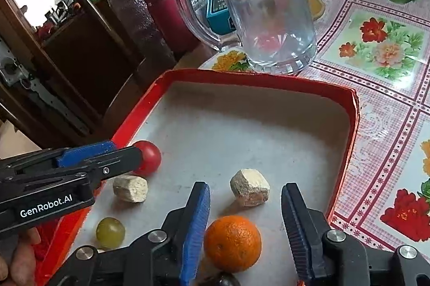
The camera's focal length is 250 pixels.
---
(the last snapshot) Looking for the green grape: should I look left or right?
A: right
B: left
B: left
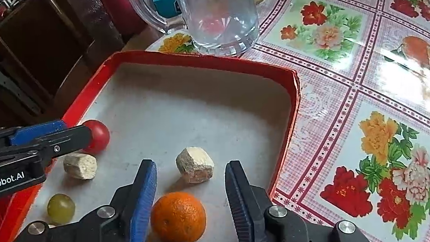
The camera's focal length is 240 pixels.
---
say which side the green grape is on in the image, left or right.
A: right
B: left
B: left
